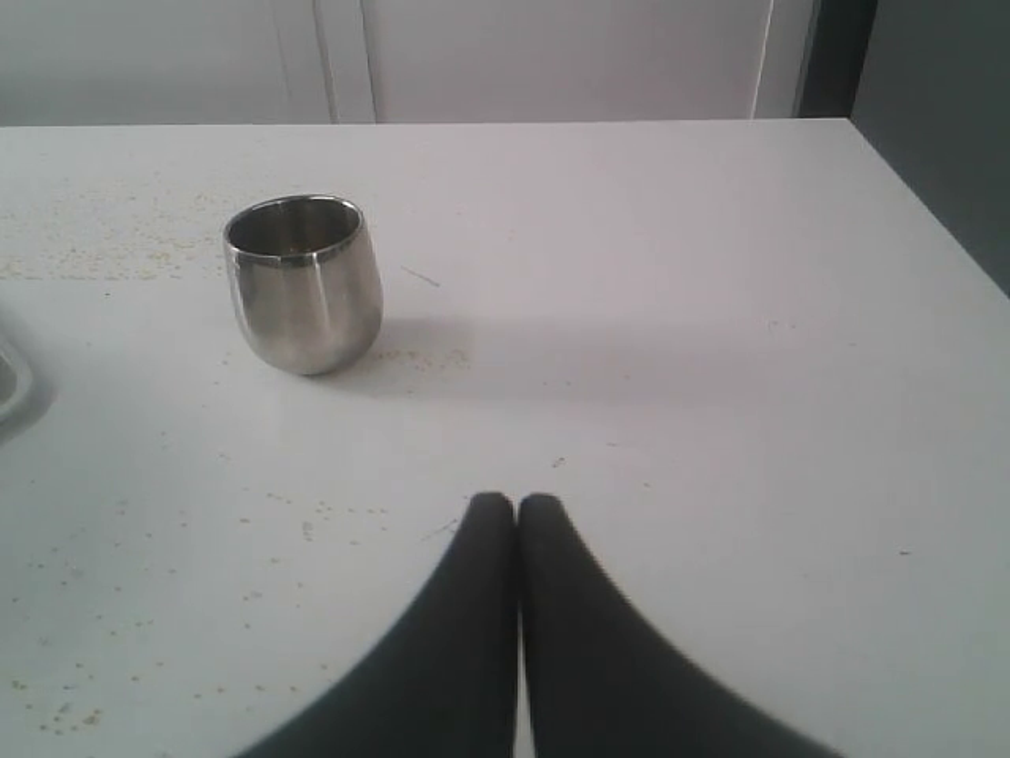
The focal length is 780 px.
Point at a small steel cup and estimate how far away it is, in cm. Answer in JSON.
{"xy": [303, 286], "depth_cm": 36.2}
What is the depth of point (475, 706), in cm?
6.6
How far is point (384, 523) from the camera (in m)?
0.326
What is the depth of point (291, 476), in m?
0.348
